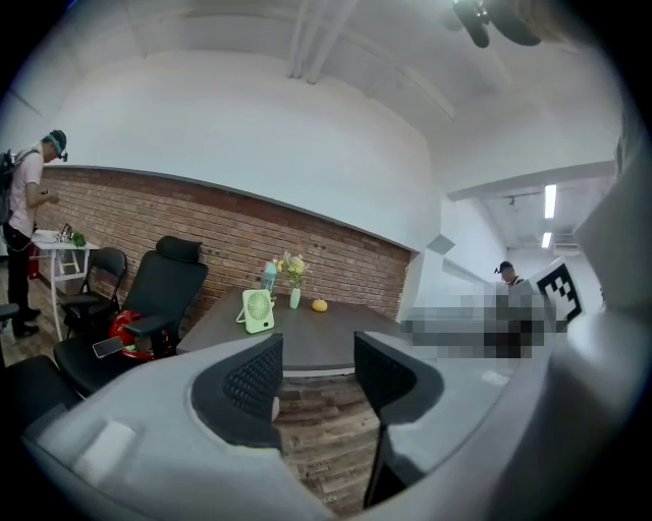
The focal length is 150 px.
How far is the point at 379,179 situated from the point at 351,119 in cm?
68.4

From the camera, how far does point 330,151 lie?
1.135 m

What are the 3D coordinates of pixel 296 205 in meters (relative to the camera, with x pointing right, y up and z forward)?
(-0.189, 0.380, 1.064)

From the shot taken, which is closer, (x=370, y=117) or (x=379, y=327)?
(x=379, y=327)

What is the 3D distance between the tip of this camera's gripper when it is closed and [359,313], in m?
1.100

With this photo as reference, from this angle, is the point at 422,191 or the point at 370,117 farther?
the point at 422,191

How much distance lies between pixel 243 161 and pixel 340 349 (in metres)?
1.278

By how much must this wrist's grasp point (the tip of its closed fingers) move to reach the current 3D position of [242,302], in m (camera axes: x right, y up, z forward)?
(-0.456, -0.199, 0.675)

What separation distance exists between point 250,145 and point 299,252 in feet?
2.998

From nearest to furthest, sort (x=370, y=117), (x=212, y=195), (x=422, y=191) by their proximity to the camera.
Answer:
(x=212, y=195) → (x=370, y=117) → (x=422, y=191)

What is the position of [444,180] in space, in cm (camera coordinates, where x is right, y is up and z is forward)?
(142.4, 90.8, 141.7)

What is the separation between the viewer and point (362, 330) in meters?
0.799

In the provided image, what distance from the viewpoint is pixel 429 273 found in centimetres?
151.7

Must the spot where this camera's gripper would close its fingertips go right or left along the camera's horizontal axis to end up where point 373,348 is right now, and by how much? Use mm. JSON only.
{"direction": "right", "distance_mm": 21}

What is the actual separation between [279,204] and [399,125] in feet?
5.987

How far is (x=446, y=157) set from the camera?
4.607 ft

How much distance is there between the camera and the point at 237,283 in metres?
1.063

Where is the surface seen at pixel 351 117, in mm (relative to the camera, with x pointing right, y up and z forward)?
(286, 1398, 1201)

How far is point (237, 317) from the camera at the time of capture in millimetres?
545

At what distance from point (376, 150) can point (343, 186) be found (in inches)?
24.38

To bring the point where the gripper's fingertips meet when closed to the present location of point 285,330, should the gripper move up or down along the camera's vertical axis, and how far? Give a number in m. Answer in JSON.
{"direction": "down", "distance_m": 0.259}

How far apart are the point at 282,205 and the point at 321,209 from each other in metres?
0.291

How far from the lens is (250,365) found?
2.43 inches

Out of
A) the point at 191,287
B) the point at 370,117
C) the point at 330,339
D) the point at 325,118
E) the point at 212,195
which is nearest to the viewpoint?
the point at 330,339

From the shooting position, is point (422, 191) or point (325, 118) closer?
point (325, 118)

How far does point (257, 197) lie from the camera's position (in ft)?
3.379

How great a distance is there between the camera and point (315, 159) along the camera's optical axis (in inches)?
43.07
